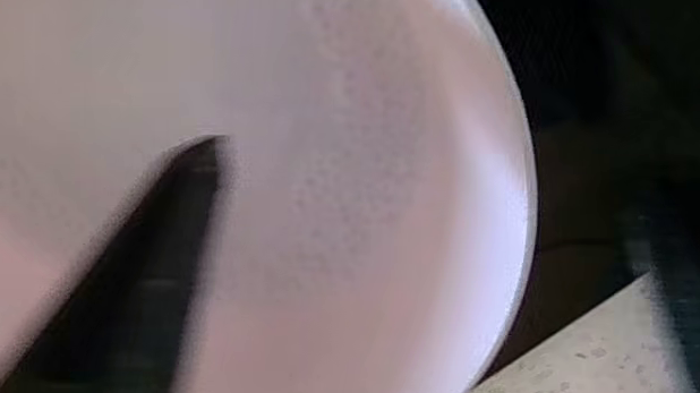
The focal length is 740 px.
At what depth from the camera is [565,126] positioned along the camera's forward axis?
14.3cm

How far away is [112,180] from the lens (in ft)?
0.501

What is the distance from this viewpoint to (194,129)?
0.481 feet

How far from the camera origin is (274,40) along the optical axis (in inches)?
5.42

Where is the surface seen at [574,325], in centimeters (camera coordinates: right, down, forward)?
(5.4, 3.1, 17.4)

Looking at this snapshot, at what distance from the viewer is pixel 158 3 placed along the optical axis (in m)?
0.134

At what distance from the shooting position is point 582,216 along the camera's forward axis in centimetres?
15.3

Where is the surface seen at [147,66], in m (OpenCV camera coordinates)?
(-0.038, -0.025, 0.140)

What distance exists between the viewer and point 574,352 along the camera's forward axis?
178mm

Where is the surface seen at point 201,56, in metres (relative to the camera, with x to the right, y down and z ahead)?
(-0.028, -0.026, 0.139)

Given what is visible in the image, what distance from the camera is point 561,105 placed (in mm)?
141

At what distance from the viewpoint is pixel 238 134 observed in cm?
14.7
